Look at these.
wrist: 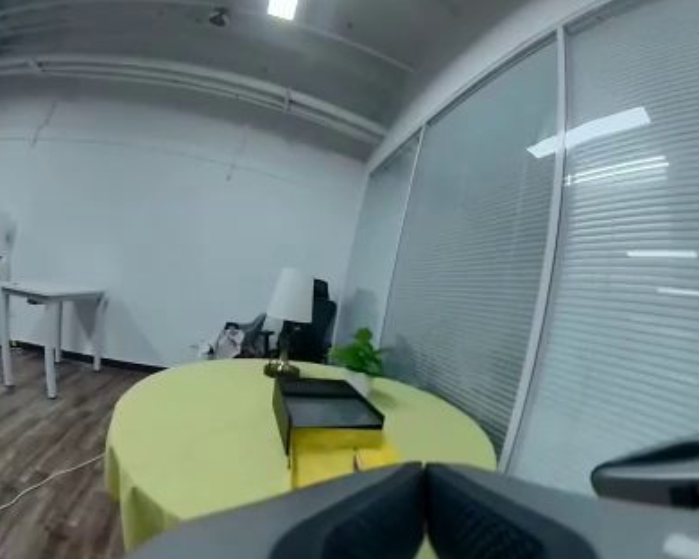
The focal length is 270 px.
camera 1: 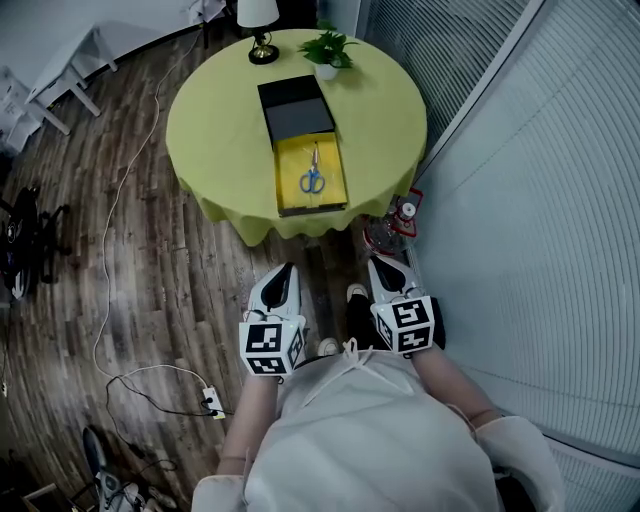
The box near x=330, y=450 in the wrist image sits 0.48 m from the camera.
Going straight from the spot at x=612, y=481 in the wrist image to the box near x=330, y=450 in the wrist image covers 0.49 m.
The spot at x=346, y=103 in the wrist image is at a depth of 2.89 m.
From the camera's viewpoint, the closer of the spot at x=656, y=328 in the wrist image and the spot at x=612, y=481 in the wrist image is the spot at x=612, y=481 in the wrist image.
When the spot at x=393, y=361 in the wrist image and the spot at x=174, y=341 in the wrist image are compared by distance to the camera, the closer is the spot at x=393, y=361 in the wrist image.
